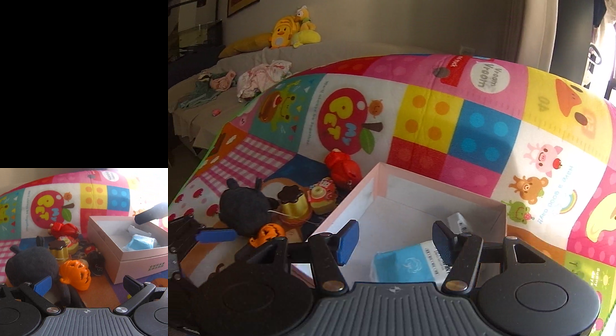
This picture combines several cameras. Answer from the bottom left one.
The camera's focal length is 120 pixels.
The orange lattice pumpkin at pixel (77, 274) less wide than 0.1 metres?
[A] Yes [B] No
A

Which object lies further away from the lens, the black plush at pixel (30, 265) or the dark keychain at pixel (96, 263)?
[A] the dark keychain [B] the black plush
A

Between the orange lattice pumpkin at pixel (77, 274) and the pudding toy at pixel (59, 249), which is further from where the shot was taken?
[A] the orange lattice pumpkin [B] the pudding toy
B

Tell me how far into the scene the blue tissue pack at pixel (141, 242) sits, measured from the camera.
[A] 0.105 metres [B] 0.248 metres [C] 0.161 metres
B

